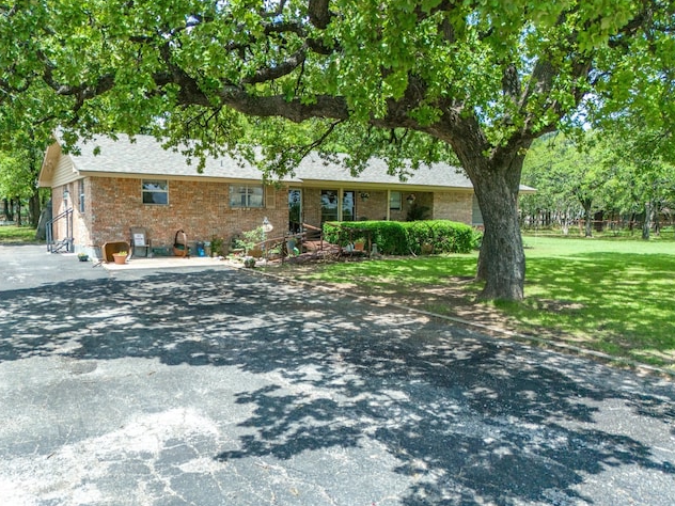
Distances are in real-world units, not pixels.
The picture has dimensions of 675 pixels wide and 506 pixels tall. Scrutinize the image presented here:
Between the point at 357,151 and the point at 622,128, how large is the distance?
25.5 ft

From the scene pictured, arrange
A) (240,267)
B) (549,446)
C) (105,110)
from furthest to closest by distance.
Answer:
(240,267) → (105,110) → (549,446)

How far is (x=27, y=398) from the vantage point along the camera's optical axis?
4.39 meters

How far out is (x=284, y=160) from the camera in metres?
14.3

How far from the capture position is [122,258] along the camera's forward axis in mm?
14905

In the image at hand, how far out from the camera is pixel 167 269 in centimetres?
1421

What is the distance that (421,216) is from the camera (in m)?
23.1

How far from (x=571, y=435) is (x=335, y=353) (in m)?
2.88

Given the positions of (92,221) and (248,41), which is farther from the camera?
(92,221)

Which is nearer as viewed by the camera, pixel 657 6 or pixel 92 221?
pixel 657 6

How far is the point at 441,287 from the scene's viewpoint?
11.0m

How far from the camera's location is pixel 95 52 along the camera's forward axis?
8.02 metres

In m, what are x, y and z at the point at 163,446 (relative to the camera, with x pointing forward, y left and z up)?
(3.49, 1.31, -1.46)

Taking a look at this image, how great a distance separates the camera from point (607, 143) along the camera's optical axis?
20.8m

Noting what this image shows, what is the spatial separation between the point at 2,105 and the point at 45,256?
38.1ft

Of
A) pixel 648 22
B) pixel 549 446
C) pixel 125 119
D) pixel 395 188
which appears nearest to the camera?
pixel 549 446

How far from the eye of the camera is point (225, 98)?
8.62 metres

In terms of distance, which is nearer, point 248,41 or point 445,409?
point 445,409

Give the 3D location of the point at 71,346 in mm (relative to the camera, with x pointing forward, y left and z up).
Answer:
(6136, 3530, -1237)

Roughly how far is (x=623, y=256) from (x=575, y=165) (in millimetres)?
20756

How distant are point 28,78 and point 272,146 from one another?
278 inches

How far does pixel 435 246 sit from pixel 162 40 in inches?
561

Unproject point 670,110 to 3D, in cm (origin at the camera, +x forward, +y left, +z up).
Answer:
(804, -577, 247)
